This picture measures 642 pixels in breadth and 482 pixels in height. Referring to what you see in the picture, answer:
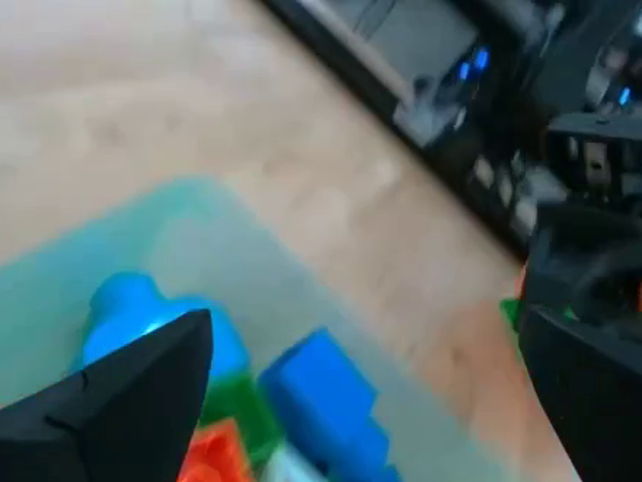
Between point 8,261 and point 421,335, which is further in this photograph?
point 421,335

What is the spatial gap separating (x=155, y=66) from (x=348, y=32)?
348 mm

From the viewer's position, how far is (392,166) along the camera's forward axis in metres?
0.482

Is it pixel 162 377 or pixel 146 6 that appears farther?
pixel 146 6

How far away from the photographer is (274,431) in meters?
0.176

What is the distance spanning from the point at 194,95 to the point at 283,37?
0.679 feet

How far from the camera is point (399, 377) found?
30.1 centimetres

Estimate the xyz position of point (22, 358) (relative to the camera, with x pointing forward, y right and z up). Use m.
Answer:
(0.180, -0.115, -0.046)

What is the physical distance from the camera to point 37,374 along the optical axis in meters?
0.180

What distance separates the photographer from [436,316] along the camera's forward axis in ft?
1.203

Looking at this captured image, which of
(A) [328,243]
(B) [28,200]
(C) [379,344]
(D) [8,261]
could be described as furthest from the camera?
(A) [328,243]

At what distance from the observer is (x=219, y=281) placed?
261 millimetres

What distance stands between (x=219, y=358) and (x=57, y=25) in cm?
26.1

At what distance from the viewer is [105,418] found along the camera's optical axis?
0.211 feet

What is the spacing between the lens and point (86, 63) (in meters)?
0.304

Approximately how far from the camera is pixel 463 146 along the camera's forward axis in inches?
20.68

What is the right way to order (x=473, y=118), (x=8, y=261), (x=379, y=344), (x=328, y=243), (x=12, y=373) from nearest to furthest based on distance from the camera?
(x=12, y=373) < (x=8, y=261) < (x=379, y=344) < (x=328, y=243) < (x=473, y=118)

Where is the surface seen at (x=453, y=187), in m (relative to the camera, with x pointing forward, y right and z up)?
(0.534, 0.150, 0.061)

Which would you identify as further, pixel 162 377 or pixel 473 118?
pixel 473 118

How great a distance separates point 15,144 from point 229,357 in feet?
0.517

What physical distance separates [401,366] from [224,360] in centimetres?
15.2

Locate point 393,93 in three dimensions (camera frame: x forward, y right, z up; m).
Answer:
(0.559, 0.086, 0.174)
